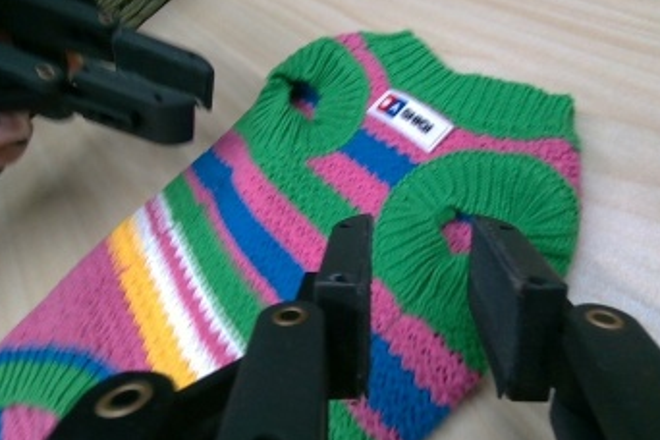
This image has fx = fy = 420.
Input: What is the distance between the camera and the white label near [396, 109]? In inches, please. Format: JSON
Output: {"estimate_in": 6.6}
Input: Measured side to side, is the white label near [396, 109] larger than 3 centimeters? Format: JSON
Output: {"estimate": false}
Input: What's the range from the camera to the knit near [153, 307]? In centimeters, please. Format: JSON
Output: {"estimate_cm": 16.8}
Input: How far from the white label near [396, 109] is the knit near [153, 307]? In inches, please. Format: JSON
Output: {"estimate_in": 5.0}
